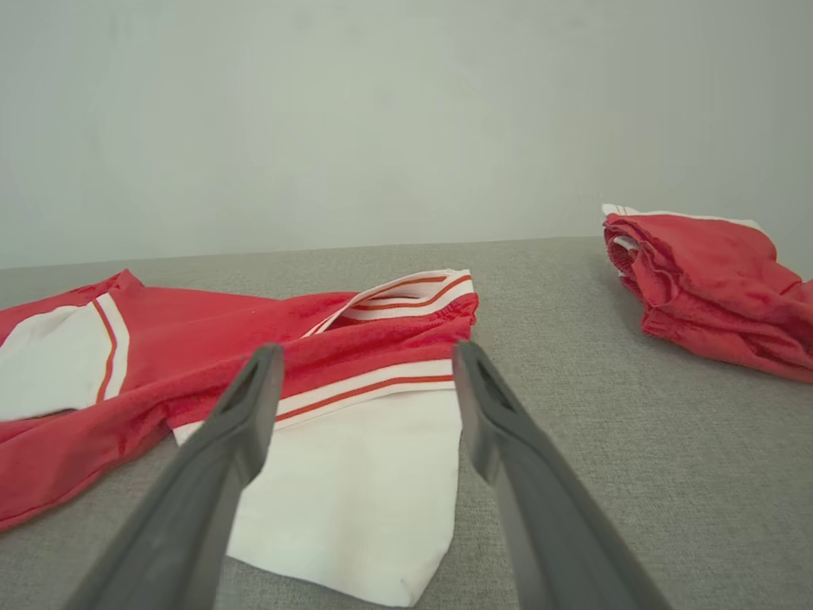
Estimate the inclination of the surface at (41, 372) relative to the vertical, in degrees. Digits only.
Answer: 83
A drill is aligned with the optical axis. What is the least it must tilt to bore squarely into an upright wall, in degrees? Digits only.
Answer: 35
